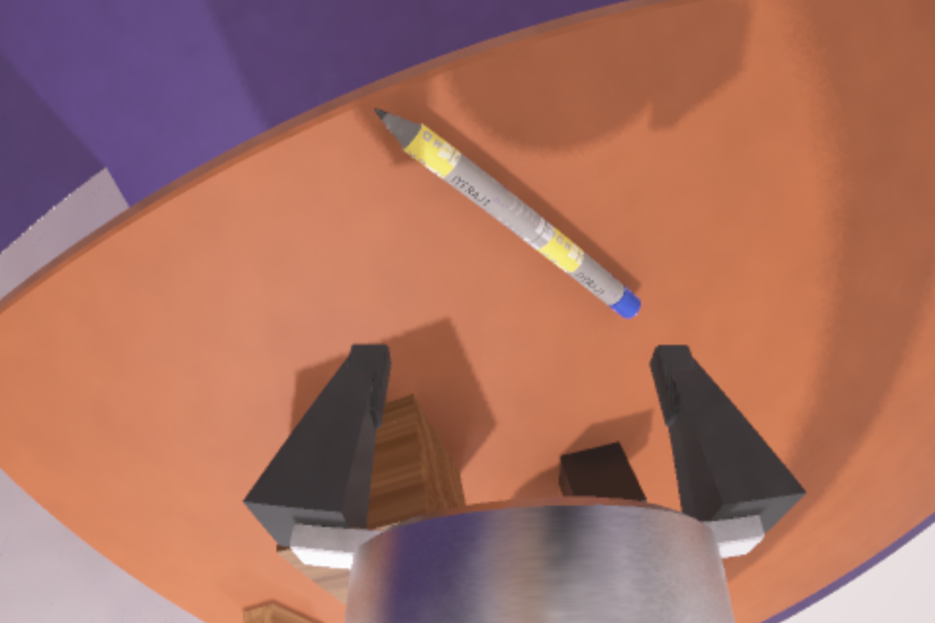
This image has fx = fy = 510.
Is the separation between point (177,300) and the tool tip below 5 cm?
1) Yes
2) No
2)
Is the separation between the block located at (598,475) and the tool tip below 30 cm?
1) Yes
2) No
1)
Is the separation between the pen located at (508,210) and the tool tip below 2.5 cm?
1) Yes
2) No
2)
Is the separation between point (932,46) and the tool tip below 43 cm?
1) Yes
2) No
1)
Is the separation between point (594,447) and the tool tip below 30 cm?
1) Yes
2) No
1)
